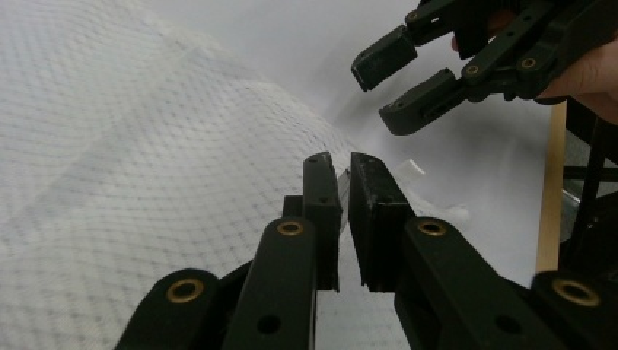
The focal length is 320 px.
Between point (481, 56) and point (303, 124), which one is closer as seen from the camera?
point (481, 56)

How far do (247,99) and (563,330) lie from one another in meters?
0.188

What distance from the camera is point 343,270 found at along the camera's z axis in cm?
16.9

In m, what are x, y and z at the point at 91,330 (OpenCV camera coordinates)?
(-0.087, 0.062, 0.125)

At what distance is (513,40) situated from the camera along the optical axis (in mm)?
152

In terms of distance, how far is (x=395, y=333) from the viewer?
16.2cm

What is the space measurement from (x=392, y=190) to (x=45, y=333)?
0.141 m

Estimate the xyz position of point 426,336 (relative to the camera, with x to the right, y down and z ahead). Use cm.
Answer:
(2.4, 3.2, 6.3)

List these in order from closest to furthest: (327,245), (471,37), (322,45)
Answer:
(327,245), (471,37), (322,45)

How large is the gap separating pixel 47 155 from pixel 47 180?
0.014 metres

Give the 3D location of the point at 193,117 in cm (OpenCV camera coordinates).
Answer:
(-6.8, -3.4, 18.6)

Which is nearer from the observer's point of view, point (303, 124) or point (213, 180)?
point (213, 180)

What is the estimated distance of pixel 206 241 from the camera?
156 mm

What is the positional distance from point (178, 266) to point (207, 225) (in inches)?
0.92

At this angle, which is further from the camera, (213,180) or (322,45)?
(322,45)

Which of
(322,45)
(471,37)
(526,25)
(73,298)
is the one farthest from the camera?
(322,45)

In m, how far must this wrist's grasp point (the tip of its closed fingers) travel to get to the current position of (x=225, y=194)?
0.080

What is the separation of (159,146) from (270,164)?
61 millimetres

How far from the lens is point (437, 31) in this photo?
0.196 metres

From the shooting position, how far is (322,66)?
0.779 feet

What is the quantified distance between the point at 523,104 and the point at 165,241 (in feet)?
1.035

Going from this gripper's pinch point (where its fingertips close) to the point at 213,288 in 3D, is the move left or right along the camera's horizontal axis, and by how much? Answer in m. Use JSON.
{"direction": "left", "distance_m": 0.028}

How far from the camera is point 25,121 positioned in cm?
16.0

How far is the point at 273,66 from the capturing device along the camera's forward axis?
0.224 metres

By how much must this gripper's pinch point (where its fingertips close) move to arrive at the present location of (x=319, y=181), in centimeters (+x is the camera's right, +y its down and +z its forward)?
(-0.7, 0.0, -2.6)

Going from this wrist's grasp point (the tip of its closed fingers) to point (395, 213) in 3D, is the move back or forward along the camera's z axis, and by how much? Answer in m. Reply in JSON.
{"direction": "back", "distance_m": 0.036}

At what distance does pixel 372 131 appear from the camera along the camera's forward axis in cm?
22.1
